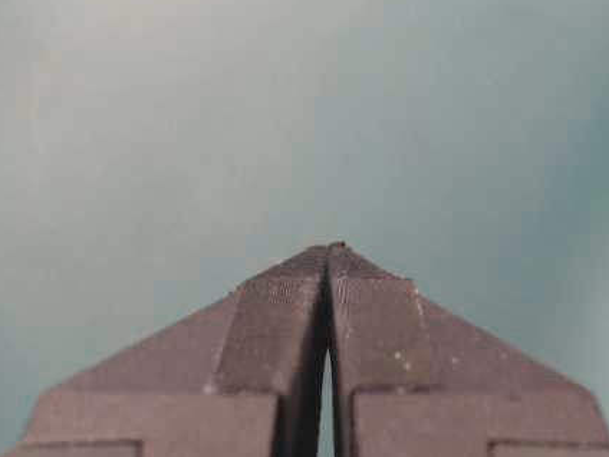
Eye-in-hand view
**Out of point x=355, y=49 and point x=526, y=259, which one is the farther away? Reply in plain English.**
Point x=355, y=49 is further away.

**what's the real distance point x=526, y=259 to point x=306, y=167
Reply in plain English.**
My estimate is 6.8 centimeters.

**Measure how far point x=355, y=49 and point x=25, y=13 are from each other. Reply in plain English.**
Around 10.4 centimeters.

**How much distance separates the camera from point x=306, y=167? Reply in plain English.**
That's 27.2 centimeters.

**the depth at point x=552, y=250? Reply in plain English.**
I'd say 26.5 centimeters.

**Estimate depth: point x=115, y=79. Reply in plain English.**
Somewhere near 28.2 centimeters.

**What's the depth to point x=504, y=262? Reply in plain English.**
Maybe 26.1 centimeters.

